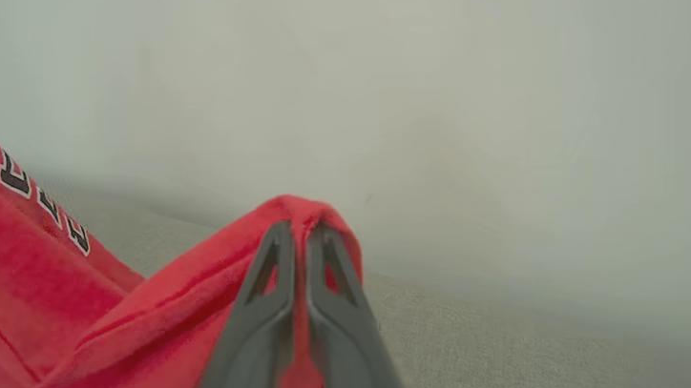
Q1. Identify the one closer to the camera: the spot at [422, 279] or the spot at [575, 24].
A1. the spot at [575, 24]

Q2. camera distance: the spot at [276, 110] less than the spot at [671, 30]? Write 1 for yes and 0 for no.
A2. 0

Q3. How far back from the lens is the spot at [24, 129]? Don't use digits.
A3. twenty-five inches

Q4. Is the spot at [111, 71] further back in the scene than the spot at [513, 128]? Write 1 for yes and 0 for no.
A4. 1

